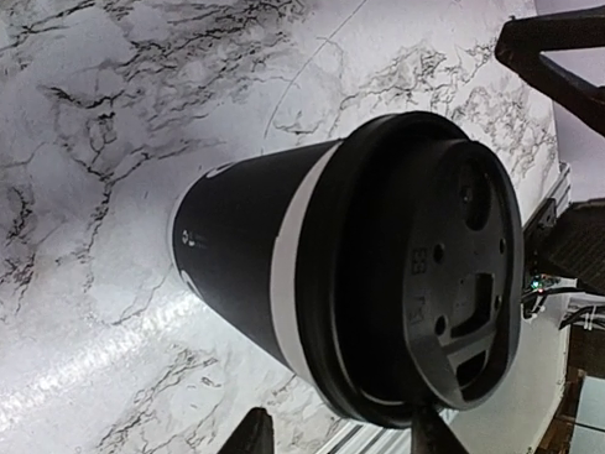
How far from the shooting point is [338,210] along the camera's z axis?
8.4 centimetres

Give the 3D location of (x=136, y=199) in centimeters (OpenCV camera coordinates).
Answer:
(-7.0, -1.1, 16.8)

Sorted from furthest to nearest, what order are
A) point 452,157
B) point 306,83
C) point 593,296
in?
point 593,296 → point 306,83 → point 452,157

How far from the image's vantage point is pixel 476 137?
1.151 feet

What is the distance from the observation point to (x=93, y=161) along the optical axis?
0.504 feet

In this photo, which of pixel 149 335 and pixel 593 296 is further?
pixel 593 296

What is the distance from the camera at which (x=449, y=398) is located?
0.09 metres

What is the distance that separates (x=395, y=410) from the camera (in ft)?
0.29

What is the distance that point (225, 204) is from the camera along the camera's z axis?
0.425ft

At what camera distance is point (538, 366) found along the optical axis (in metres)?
0.58

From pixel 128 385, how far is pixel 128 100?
12.4 centimetres

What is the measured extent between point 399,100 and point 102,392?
249mm

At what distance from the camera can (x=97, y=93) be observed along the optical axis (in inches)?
5.92

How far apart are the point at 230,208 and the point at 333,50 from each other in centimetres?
14.9

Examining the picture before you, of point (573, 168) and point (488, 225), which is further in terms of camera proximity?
point (573, 168)

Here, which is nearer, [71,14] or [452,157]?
[452,157]

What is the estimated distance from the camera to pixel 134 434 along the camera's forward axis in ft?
0.56

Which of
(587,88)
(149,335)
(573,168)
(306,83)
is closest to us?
(587,88)

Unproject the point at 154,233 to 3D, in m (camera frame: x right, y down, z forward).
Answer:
(-0.065, 0.003, 0.174)

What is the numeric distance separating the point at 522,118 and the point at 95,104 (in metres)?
0.44

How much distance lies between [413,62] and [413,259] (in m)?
0.24

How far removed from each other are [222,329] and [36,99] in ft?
0.44

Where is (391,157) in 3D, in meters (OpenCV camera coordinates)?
(0.020, -0.016, 0.093)
